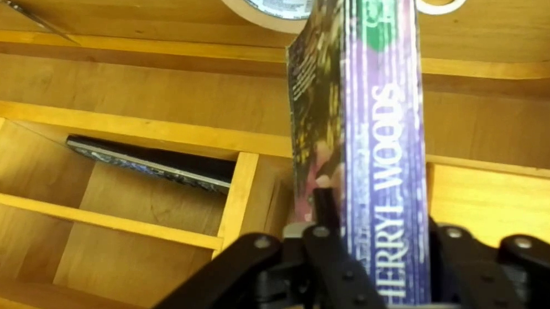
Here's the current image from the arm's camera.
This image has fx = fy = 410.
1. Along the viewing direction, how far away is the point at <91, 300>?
43.3 centimetres
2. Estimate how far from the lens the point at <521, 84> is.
40.9 centimetres
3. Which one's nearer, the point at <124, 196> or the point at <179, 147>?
the point at <179, 147>
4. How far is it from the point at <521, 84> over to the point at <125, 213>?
46.9 centimetres
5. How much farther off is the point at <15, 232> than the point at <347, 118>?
30.3 centimetres
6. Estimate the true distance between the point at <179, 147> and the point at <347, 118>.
26.1 centimetres
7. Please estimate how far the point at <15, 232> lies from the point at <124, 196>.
11.9 centimetres
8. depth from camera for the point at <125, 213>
50.5 centimetres
